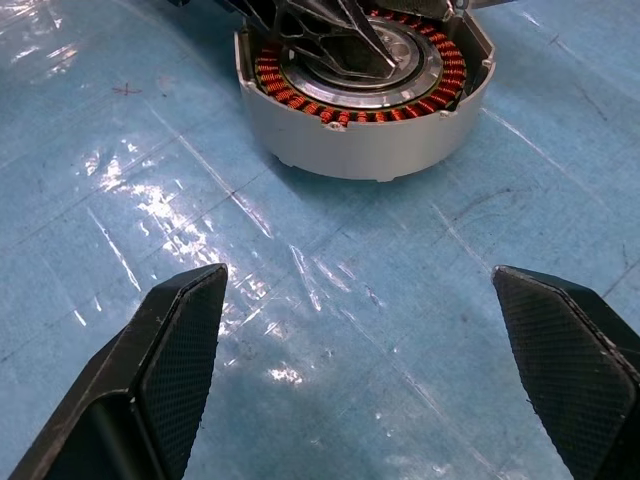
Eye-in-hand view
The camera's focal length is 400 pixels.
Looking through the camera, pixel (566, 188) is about 16.1 centimetres away.
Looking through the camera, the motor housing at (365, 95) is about 13.6 centimetres away.
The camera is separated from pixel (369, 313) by 13.8 centimetres.
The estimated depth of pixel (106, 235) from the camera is 15.0 centimetres.
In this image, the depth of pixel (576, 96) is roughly 18.3 centimetres.
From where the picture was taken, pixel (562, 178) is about 16.3 centimetres away.
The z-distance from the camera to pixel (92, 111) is 17.7 centimetres.
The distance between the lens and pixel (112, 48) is 19.4 centimetres.
